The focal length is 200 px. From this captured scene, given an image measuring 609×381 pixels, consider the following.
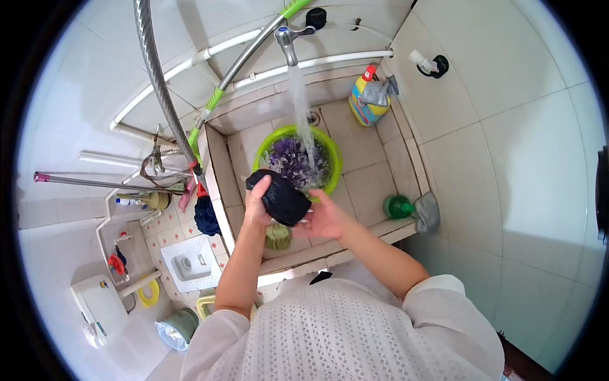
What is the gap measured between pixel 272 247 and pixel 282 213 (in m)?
0.36

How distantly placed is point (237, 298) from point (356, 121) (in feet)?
2.38

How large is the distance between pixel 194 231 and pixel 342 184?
1.05 metres

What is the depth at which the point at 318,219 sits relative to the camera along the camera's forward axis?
1.416 feet

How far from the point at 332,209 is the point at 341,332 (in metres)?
0.25

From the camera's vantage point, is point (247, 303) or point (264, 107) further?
point (264, 107)

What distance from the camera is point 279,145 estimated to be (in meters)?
0.63

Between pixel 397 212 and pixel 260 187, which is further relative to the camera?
pixel 397 212

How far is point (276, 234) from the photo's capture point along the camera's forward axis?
69.5cm

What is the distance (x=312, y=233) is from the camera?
440mm

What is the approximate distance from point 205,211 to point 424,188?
95.0 centimetres

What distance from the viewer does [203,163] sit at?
1.767 ft

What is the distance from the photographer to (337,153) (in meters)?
0.64

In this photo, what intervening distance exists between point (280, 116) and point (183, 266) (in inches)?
56.73

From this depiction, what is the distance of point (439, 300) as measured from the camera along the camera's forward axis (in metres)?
0.20

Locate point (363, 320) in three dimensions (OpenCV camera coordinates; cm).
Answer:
(6.8, 17.4, 22.6)

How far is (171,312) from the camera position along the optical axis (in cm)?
111.5

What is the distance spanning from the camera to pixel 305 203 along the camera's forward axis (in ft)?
1.34

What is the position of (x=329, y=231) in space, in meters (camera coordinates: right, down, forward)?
(0.033, 0.077, 0.416)

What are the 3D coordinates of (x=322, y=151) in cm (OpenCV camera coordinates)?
(2.7, -14.4, 61.9)
